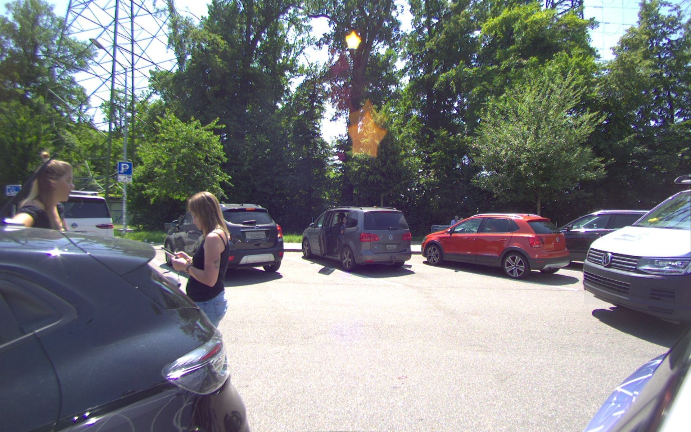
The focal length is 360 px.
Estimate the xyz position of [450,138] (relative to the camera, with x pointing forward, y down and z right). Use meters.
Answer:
(24.95, -4.92, 7.66)

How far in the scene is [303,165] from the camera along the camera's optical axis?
28007 millimetres

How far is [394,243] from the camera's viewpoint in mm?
9048

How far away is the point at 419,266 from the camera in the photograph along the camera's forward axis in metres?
9.95

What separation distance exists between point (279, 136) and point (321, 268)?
22.8 m

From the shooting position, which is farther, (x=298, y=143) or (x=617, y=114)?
(x=298, y=143)

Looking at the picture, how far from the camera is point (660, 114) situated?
23082 millimetres

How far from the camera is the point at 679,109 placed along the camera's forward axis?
24.0 m

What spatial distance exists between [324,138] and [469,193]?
10.9m

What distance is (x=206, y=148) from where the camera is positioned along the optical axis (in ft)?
65.3

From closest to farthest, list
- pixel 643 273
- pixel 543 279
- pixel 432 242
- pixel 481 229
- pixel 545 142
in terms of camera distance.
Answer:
pixel 643 273
pixel 543 279
pixel 481 229
pixel 432 242
pixel 545 142

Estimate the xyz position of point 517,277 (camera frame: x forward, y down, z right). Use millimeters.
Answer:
(8196, 1451, 4051)

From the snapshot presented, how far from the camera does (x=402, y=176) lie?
1803 centimetres

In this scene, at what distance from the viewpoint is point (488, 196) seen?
2420 cm

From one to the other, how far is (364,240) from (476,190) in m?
17.2

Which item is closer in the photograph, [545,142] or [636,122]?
[545,142]

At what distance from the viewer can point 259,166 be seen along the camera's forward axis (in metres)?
26.7

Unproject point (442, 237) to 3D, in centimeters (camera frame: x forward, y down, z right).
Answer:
(1012, 70, 289)

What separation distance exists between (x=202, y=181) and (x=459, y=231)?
508 inches

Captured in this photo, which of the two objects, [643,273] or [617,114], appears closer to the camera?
[643,273]

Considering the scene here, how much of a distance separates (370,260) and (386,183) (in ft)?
33.7

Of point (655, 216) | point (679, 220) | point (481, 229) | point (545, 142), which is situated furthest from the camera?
point (545, 142)

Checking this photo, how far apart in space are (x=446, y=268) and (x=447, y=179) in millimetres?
15914
